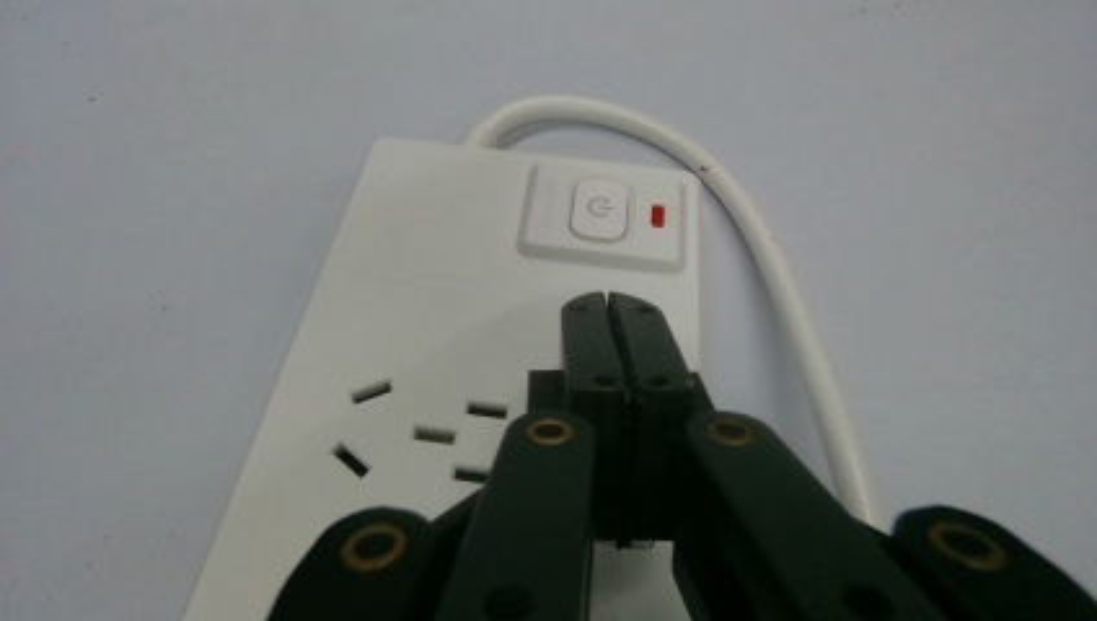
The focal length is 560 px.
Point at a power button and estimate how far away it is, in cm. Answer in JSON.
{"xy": [598, 210], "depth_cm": 13.2}
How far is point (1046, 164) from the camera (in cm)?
18.1
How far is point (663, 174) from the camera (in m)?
0.142
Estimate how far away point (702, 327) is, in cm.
14.8
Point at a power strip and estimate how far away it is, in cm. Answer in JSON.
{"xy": [428, 337], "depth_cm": 11.8}
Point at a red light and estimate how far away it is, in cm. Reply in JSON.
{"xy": [661, 218], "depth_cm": 13.3}
